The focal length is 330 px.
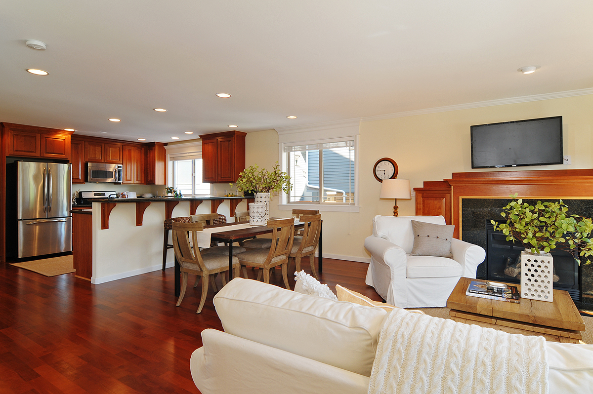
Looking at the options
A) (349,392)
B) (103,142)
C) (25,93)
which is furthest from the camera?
(103,142)

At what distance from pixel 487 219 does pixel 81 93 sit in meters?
4.96

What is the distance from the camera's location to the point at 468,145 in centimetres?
437

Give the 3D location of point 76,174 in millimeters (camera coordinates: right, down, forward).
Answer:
(-4390, -458, 6562)

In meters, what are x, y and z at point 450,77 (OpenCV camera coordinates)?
(1.54, -1.20, 3.29)

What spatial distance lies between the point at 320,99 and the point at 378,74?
1.03 meters

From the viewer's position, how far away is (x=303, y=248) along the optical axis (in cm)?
411

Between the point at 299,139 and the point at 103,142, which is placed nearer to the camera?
the point at 299,139

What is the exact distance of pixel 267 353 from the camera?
3.11 feet

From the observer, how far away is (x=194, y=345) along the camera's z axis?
2445 mm

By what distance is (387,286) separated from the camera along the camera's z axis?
3277 mm

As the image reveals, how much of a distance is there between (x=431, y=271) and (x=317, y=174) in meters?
2.95

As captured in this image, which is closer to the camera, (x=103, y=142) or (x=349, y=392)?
(x=349, y=392)

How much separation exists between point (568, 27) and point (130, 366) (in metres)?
3.78

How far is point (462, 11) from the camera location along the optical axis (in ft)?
6.91

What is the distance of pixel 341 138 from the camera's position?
5363 mm

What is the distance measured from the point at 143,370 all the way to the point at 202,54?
94.2 inches

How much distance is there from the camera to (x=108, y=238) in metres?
4.20

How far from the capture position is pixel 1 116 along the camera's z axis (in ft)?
16.1

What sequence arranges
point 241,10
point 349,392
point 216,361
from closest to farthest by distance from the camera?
point 349,392, point 216,361, point 241,10

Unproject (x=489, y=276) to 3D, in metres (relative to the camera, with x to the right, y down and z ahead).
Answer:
(2.28, 0.94, 3.88)

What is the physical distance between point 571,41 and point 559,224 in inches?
61.3

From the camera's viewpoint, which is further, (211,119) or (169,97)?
(211,119)
